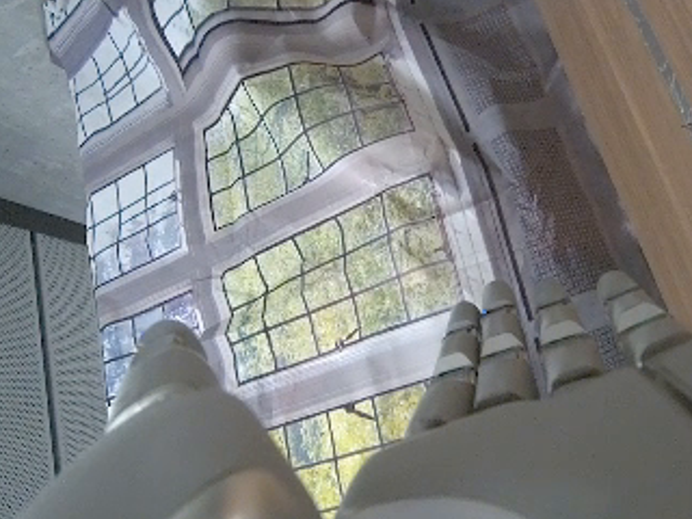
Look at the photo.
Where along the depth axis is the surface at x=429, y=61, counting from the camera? It's about 26.7 inches away.
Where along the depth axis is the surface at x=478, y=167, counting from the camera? It's about 23.1 inches away.
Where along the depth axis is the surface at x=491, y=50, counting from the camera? It's about 25.6 inches away.
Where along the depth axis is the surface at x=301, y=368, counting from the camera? It's about 25.5 inches away.
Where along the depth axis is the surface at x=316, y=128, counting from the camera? It's about 26.3 inches away.
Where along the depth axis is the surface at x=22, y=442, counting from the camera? It's about 56.6 inches away.
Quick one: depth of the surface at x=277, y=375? Maybe 26.2 inches.
